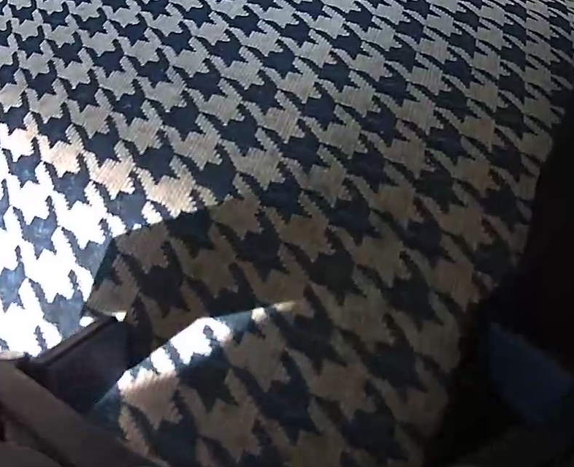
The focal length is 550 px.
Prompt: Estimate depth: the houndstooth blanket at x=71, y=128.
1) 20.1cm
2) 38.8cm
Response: 1) 20.1cm

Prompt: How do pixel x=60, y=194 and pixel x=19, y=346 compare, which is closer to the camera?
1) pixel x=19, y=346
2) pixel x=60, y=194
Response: 1) pixel x=19, y=346

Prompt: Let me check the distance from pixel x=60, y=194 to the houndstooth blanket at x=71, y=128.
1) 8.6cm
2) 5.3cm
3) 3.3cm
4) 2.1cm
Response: 3) 3.3cm

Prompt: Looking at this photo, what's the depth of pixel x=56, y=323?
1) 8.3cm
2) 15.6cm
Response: 2) 15.6cm

